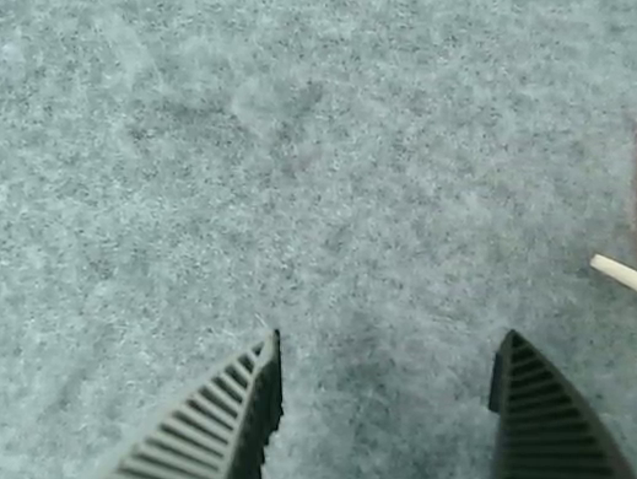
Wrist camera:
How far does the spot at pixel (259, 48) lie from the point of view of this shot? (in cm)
17.0 cm
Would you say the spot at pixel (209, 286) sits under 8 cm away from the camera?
No
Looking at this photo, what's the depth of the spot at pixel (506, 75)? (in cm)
16.8 cm
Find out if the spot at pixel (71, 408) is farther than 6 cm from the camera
Yes
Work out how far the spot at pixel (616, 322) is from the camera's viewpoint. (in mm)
146 mm
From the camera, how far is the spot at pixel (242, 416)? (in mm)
96 mm
